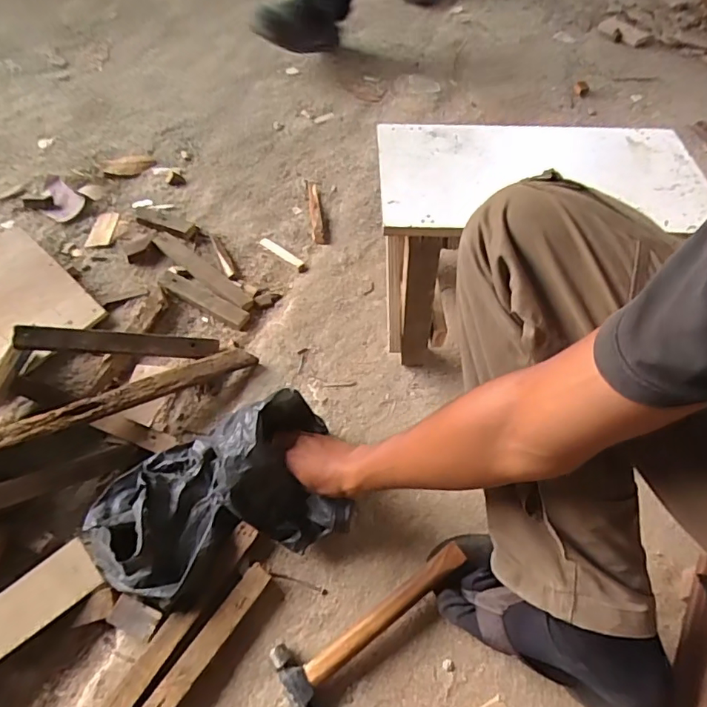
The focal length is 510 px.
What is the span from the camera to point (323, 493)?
598 millimetres

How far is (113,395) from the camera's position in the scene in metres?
0.702

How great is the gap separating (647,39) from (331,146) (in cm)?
96.4

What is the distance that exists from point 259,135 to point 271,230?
0.933ft

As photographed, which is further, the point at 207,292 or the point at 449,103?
the point at 449,103

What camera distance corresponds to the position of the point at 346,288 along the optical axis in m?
0.892

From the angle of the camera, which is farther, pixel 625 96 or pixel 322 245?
pixel 625 96

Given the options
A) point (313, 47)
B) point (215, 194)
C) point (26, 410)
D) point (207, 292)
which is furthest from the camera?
point (313, 47)

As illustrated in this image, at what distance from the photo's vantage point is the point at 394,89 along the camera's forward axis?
1.237m

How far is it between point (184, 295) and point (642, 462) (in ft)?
2.366

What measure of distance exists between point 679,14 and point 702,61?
0.928 ft

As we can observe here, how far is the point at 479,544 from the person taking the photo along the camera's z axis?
2.093 ft

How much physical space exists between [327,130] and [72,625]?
3.359 feet

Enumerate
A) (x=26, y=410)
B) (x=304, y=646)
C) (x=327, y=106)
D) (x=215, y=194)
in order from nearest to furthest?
(x=304, y=646), (x=26, y=410), (x=215, y=194), (x=327, y=106)

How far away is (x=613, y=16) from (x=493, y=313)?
1491 mm

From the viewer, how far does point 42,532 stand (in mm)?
682

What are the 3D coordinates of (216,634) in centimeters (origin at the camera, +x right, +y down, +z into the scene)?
(-15.4, 31.6, 57.7)

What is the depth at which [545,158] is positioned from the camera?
688mm

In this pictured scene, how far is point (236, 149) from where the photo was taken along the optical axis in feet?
3.636

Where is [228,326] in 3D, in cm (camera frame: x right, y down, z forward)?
(-20.7, -4.5, 85.2)

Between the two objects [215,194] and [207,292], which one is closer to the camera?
[207,292]

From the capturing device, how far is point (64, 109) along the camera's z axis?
1.189 m

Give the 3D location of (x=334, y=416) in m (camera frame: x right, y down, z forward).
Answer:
(-0.028, 0.092, 0.754)
